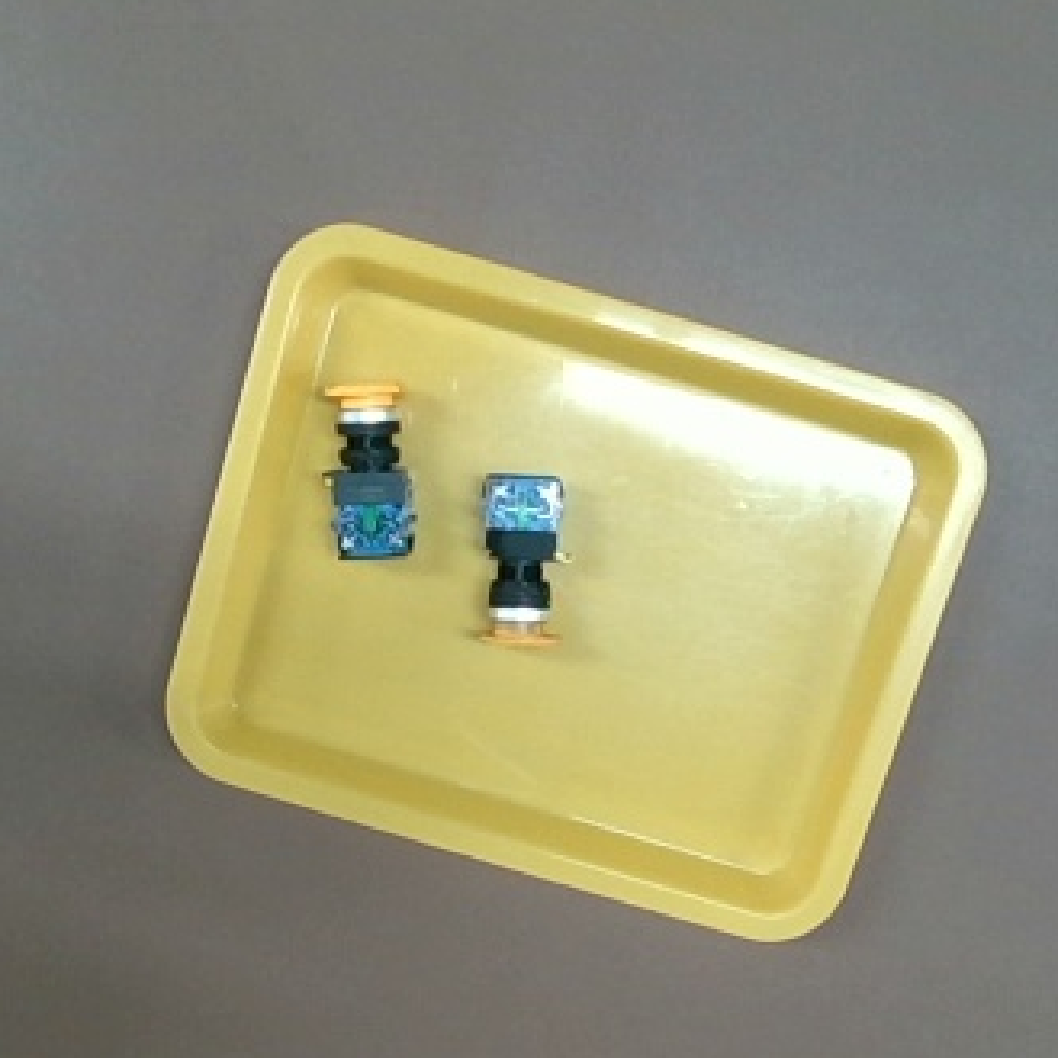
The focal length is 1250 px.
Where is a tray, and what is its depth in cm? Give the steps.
Location: (609, 332)
Opposite edges: (220, 482), (913, 690)
Span in pixels = √((913 − 220)² + (690 − 482)²) = 724 px
Actual span ≈ 33.1 cm
Depth = focal length × actual span / span in pixels = 1250 × 33.1 / 724 = 57.1 cm
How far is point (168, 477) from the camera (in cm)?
60.0
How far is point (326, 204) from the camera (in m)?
0.577
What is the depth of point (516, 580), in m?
0.571
